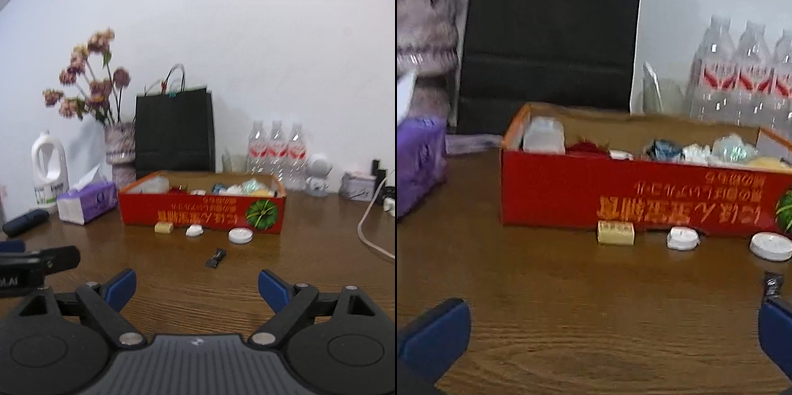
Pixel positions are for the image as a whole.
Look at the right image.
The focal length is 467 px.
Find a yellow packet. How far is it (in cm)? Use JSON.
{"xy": [615, 233], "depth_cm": 40.3}
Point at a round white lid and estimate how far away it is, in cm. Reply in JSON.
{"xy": [771, 248], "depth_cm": 40.8}
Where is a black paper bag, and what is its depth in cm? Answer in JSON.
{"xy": [554, 32], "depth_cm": 64.5}
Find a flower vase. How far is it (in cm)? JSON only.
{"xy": [417, 32], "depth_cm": 62.8}
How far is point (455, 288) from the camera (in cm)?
31.1
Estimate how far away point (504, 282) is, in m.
0.33
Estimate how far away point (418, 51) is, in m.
0.64
